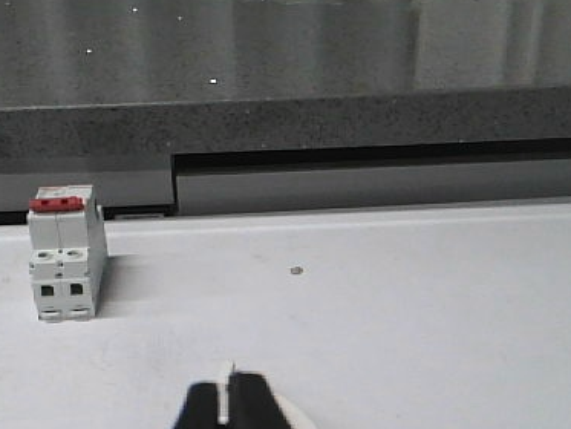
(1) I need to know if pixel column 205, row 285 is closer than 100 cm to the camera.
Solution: yes
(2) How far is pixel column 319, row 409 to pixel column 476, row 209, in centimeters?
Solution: around 26.9 cm
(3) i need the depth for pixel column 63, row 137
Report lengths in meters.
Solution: around 0.534 m
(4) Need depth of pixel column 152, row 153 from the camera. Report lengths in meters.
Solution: around 0.549 m
